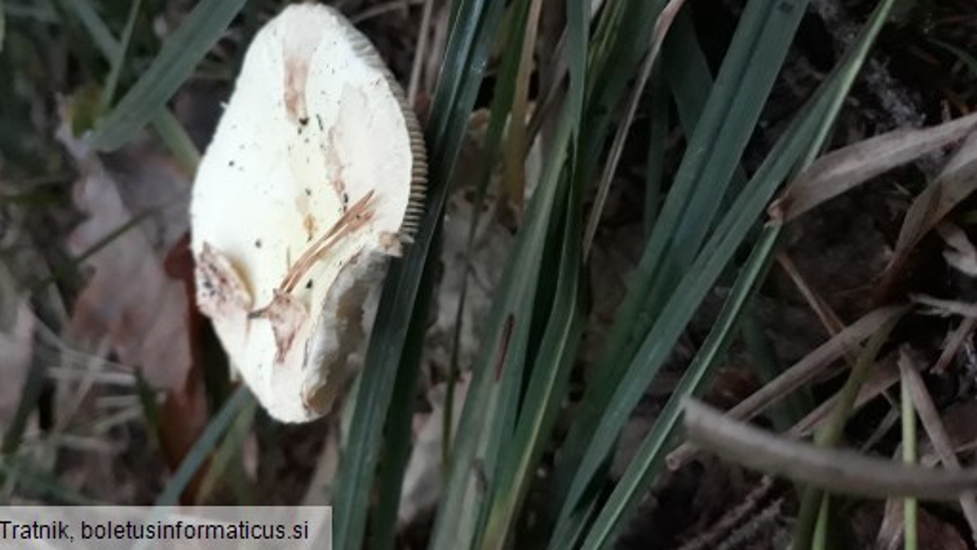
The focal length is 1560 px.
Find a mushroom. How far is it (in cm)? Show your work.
Location: (306, 207)
Endpoints: (279, 417), (329, 8)
Apparent span = √((329 - 279)² + (417 - 8)²) = 412 px
True span ≈ 6.5 cm
Distance from the camera = focal length · true span / apparent span = 1560 · 6.5 / 412 = 24.6 cm
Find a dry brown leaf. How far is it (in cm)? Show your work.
Location: (130, 266)
Endpoints: (119, 159), (151, 384)
Apparent span = √((151 - 119)² + (384 - 159)²) = 227 px
True span ≈ 4.7 cm
Distance from the camera = focal length · true span / apparent span = 1560 · 4.7 / 227 = 32.3 cm
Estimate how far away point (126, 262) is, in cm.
32.2
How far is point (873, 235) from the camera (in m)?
0.241
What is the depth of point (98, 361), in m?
0.326
